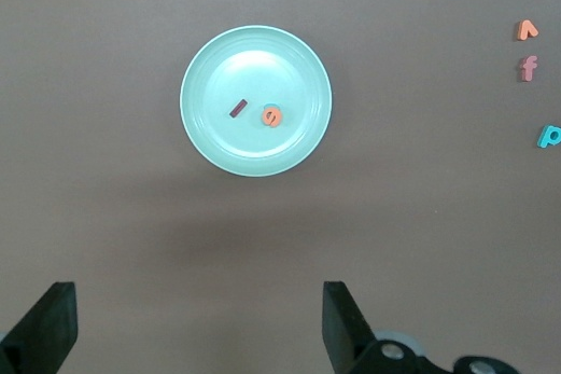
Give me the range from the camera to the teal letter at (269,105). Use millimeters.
Maybe 560 mm.

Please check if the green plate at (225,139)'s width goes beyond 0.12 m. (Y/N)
Y

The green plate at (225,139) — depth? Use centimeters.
It's roughly 56.7 cm from the lens.

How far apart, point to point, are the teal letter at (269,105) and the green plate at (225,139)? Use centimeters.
My estimate is 7.5 cm.

